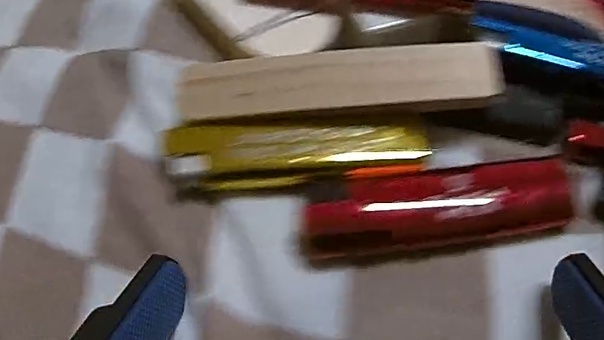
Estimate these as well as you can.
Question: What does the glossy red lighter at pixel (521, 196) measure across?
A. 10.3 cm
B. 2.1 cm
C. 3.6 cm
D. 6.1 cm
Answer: B. 2.1 cm

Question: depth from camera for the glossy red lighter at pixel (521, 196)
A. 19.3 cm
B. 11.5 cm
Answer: B. 11.5 cm

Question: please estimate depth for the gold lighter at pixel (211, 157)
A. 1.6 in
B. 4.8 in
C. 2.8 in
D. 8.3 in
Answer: B. 4.8 in

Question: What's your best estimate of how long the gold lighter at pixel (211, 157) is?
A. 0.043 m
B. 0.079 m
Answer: B. 0.079 m

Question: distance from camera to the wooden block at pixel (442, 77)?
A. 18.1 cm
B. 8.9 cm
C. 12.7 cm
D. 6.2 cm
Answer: C. 12.7 cm

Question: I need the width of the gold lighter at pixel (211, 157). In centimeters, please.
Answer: 1.8 cm

